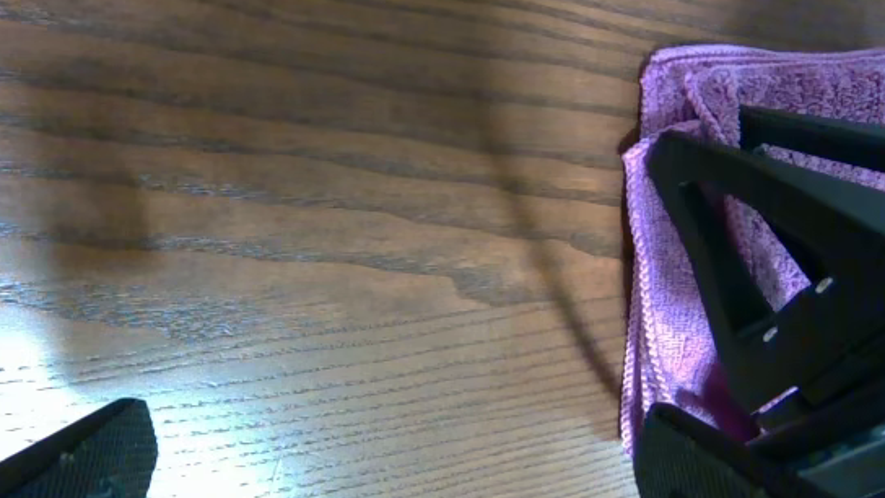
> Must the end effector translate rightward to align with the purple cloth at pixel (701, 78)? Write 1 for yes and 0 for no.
1
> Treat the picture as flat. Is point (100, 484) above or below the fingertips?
Below.
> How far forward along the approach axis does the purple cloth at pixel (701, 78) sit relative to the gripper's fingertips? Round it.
0.11 m.
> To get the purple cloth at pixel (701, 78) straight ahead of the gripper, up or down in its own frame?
Up.
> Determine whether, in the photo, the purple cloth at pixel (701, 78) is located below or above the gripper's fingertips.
Above.
